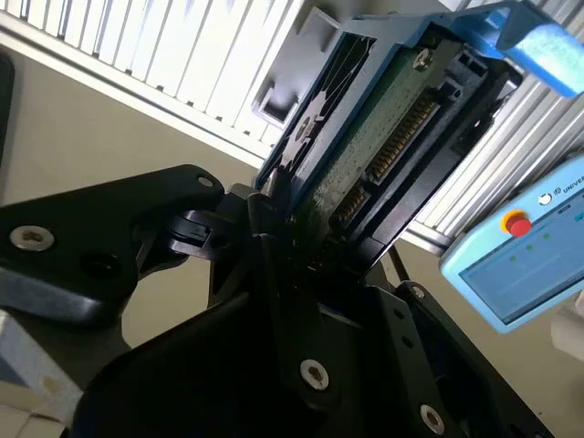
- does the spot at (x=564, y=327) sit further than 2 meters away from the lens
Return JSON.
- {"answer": false}
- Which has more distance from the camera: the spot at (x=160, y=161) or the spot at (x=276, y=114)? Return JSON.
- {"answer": "spot at (x=160, y=161)"}
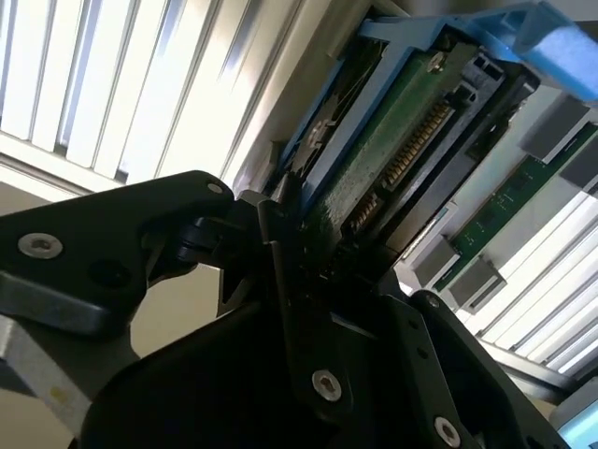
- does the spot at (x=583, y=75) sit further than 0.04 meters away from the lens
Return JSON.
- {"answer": true}
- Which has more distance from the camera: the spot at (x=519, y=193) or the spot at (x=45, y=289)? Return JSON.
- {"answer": "spot at (x=519, y=193)"}
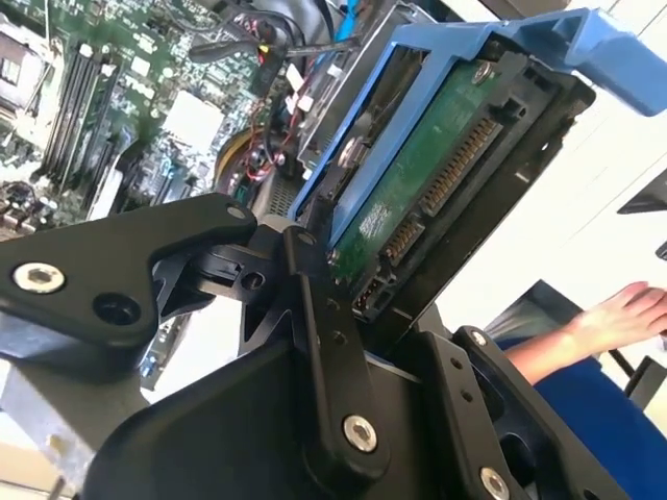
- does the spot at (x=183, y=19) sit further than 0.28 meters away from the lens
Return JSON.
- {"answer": true}
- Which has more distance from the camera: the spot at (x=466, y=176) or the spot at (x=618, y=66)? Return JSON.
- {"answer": "spot at (x=466, y=176)"}
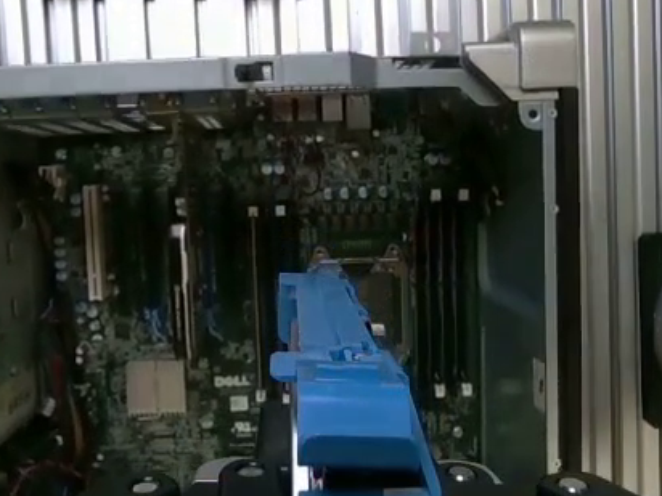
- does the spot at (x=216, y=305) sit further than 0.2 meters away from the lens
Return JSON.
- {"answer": true}
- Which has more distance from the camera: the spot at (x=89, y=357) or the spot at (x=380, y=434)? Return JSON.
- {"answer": "spot at (x=89, y=357)"}
